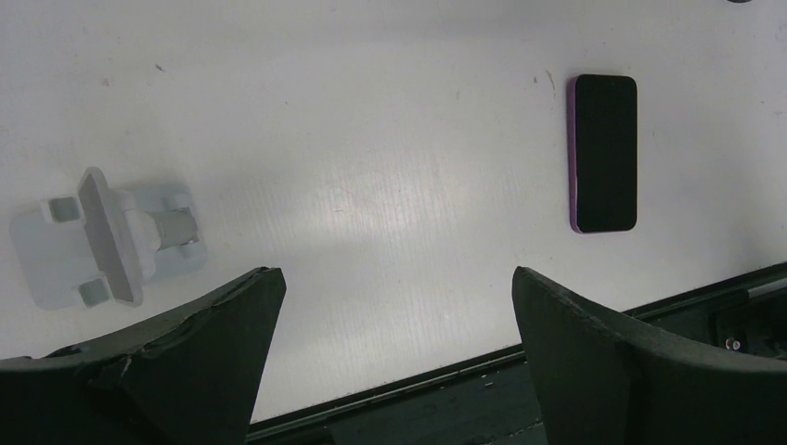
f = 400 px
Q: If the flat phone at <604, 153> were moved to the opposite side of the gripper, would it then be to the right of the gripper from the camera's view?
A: no
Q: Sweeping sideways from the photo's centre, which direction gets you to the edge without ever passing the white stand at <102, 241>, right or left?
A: right
